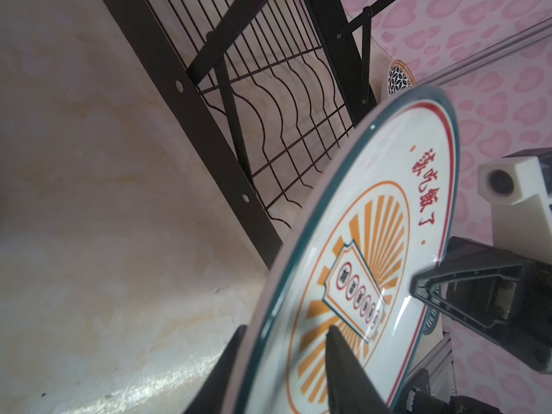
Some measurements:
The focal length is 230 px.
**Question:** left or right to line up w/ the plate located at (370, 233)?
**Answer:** right

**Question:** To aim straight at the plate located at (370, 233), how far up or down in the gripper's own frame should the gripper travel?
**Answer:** up 1 in

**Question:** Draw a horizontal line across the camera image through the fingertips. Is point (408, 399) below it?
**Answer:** yes

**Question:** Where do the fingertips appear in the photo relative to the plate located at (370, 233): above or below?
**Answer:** below

